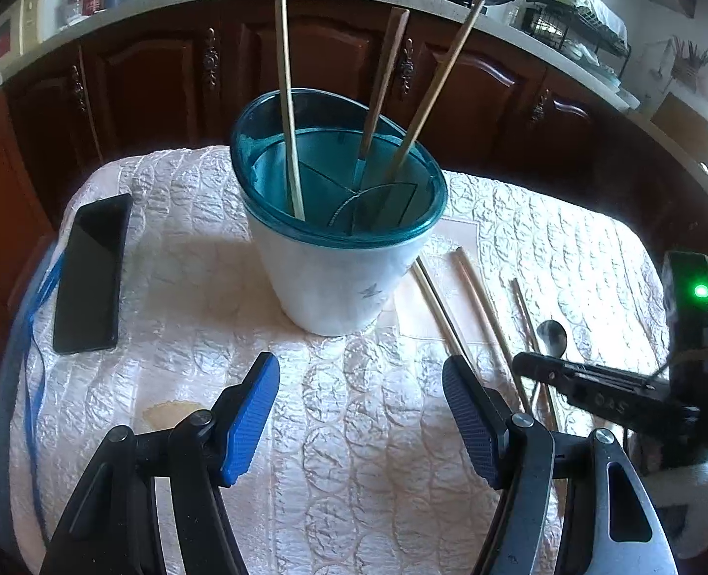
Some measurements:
| pixel (545, 160) distance to camera | 77.4 cm. |
| pixel (425, 501) distance to camera | 15.9 cm. |
| pixel (490, 231) distance to camera | 30.1 cm. |
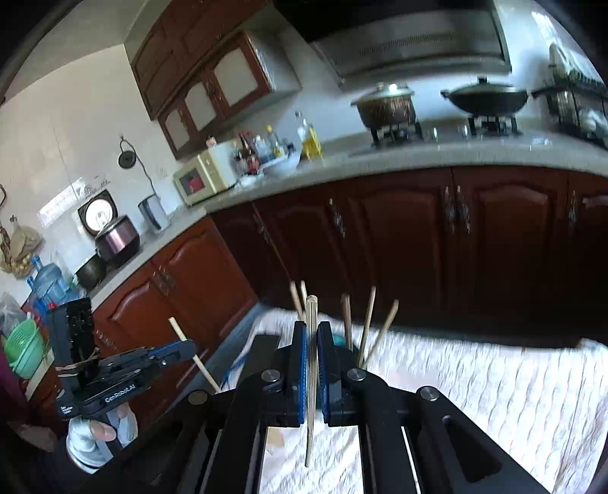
| pixel (306, 115) distance to camera | 114.5 cm. |
| pixel (477, 125) distance to camera | 57.7 cm. |
| pixel (239, 193) distance to camera | 99.7 cm. |
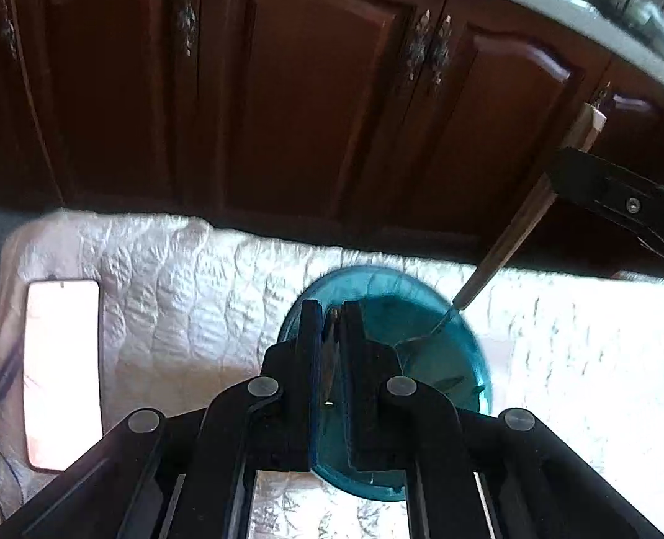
| pixel (242, 270) distance to camera | 29.5 cm. |
| pixel (254, 324) distance to camera | 29.5 cm. |
| pixel (476, 352) distance to camera | 21.1 cm. |
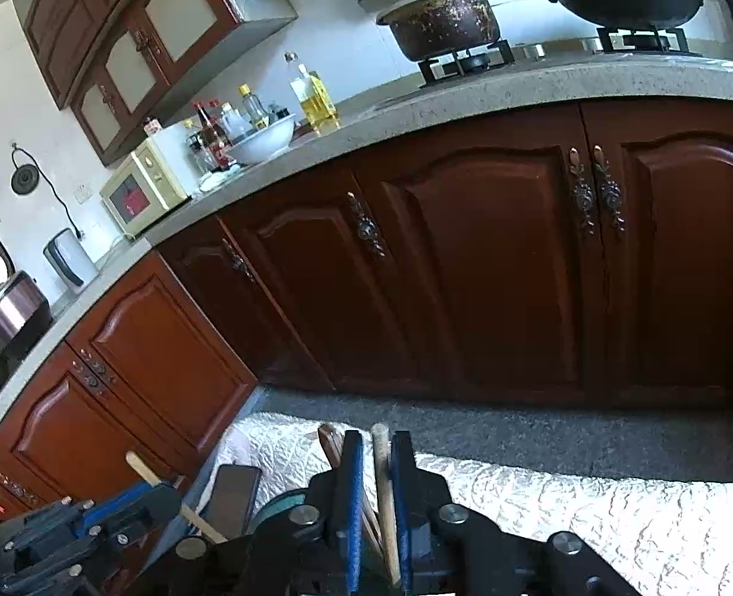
| pixel (131, 388) distance to camera | 96.1 cm. |
| pixel (352, 208) distance to camera | 69.9 cm. |
| pixel (543, 129) distance to camera | 45.5 cm. |
